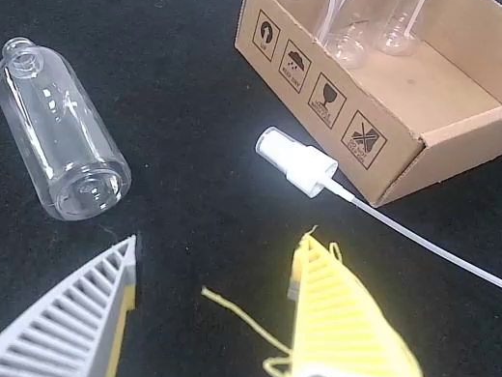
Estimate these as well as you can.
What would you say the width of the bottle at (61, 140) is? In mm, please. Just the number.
43

